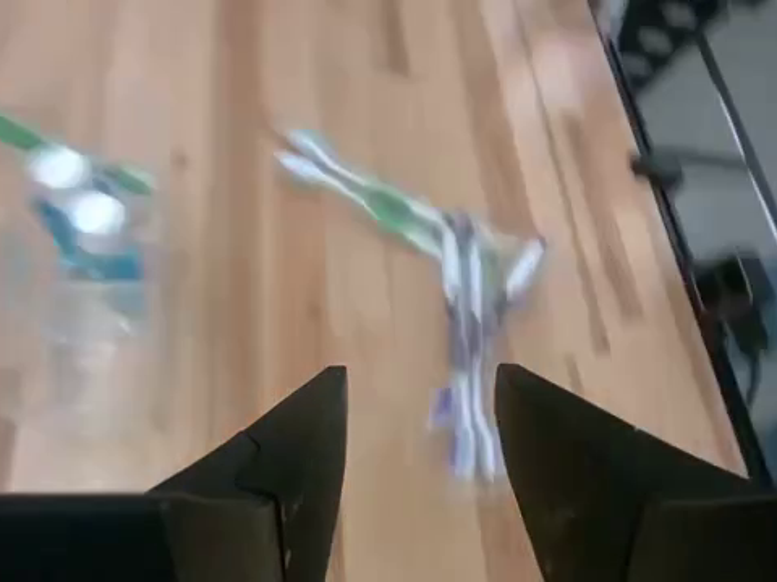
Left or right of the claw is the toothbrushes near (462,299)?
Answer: right
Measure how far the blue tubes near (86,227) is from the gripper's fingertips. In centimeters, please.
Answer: about 29.9 cm
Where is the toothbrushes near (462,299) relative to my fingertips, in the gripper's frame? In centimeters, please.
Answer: right by 4.7 cm, down by 7.5 cm and forward by 25.6 cm
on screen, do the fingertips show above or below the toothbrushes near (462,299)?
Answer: below
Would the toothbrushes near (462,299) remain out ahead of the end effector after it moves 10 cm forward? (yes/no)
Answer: yes
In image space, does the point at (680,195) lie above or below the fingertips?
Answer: above
